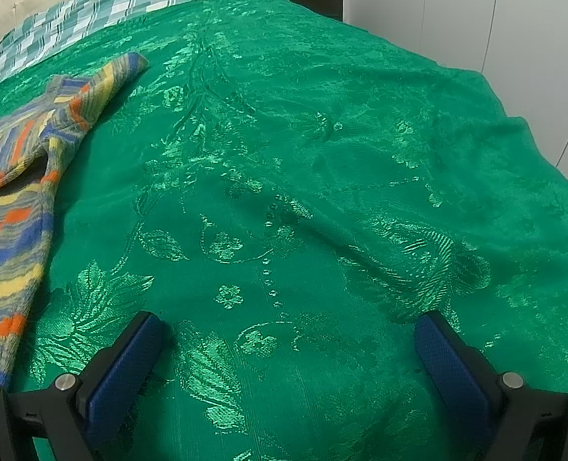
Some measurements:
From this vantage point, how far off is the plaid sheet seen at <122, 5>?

83.9 cm

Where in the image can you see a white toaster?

Can't see any white toaster

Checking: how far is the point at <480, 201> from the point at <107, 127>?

24.1 cm

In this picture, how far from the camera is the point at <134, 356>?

8.0 cm

